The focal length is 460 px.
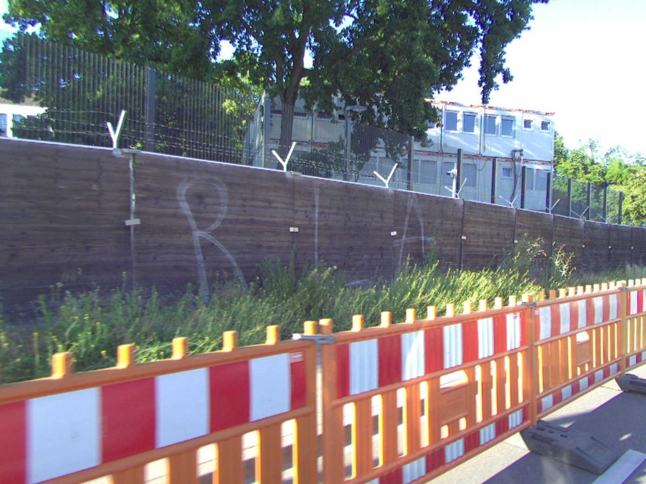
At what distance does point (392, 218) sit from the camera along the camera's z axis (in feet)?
29.1

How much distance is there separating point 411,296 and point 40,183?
17.9 feet

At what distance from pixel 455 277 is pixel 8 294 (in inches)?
270

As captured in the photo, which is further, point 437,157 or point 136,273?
point 437,157

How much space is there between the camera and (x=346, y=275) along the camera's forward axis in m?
7.89

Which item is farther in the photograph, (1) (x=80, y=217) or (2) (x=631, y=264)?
(2) (x=631, y=264)

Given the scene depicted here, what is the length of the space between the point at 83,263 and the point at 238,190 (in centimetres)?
225

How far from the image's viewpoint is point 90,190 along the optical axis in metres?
5.28

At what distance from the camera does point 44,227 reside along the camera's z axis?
4.98 metres

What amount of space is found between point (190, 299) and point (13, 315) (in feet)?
6.11

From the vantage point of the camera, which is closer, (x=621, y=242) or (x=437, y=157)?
(x=621, y=242)

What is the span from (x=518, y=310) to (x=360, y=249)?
325 cm

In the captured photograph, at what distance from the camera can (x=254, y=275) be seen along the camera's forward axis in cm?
679

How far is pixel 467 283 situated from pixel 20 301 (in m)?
7.00

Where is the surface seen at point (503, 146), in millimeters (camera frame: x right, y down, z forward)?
(10248, -5235, 26532)

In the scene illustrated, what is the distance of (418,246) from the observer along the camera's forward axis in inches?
375

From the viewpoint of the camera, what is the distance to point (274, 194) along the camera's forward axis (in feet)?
23.0

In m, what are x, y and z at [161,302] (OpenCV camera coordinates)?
(-2.01, 0.73, 5.68)

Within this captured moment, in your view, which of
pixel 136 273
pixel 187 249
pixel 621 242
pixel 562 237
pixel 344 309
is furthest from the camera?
pixel 621 242

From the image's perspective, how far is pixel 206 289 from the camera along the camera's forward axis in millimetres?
6251

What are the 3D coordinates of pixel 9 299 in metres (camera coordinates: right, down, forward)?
(-3.31, 0.59, 4.77)

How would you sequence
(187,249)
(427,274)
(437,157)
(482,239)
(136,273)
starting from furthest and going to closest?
(437,157) → (482,239) → (427,274) → (187,249) → (136,273)

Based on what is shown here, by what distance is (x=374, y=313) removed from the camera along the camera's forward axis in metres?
6.94
